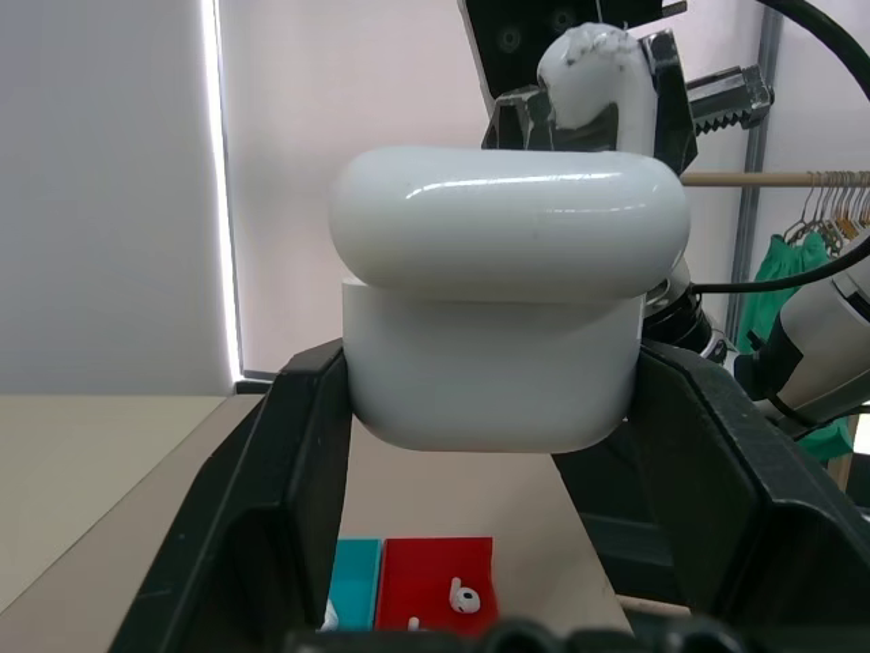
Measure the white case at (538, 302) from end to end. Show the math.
Physical size ≈ 4.9 cm
Edge pixels: (343, 297), (644, 305)
Apparent size = sqrt((644 - 343)^2 + (305 - 297)^2) = 301 px
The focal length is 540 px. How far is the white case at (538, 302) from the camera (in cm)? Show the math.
Distance = focal length * physical size / apparent size = 540 * 4.9 / 301 = 8.8 cm
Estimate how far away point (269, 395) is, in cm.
7.7
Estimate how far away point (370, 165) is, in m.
0.073
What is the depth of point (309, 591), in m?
0.068
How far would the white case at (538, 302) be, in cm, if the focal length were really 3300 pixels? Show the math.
Distance = focal length * physical size / apparent size = 3300 * 4.9 / 301 = 53.7 cm
